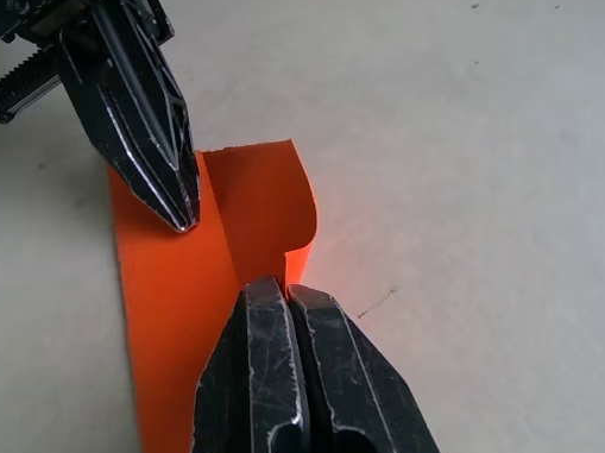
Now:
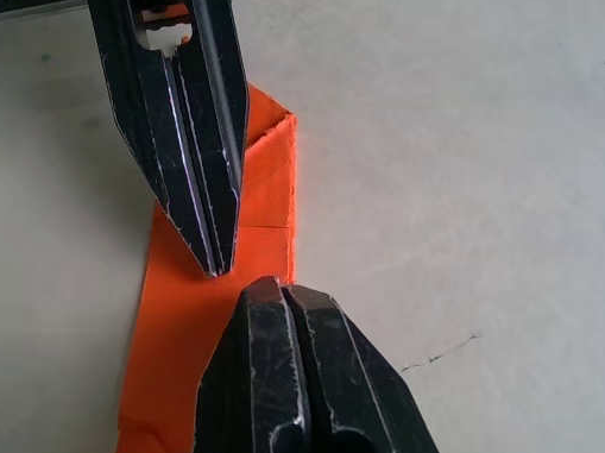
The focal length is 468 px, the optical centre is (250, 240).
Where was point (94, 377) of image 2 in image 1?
[99, 390]
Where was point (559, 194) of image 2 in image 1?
[454, 174]
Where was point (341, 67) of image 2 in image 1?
[270, 122]
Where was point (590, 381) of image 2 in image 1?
[497, 312]
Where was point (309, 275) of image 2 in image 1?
hidden
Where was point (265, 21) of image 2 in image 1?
[209, 104]
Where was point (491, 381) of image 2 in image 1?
[414, 329]
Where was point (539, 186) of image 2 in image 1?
[436, 172]
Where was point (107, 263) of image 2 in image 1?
[103, 305]
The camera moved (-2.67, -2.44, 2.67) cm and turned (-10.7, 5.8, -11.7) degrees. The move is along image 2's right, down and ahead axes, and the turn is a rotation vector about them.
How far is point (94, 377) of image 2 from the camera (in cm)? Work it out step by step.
In image 1: (99, 390)
Lens distortion: small
Without the rotation = (99, 390) rotated by (10.7, -5.8, 11.7) degrees = (32, 265)
Parallax in y = 265 - 377 = -112 px
Pixels from centre = 265 - 240 = 25 px
Depth = (focal length * move down - pixels from centre * move ahead) / parallax = (468 * (-2.44) - 25 * 2.67) / (-112) = (-1141.92 - 66.75) / (-112) = -1208.67 / (-112) = 10.8 cm
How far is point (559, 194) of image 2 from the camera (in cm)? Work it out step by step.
In image 1: (454, 174)
Lens distortion: small
Without the rotation = (454, 174) rotated by (10.7, -5.8, 11.7) degrees = (424, 125)
Parallax in x = 424 - 559 = -135 px
Pixels from centre = 424 - 250 = 174 px
Depth = (focal length * move right - pixels from centre * move ahead) / parallax = (468 * (-2.67) - 174 * 2.67) / (-135) = (-1249.56 - 464.58) / (-135) = -1714.14 / (-135) = 12.7 cm
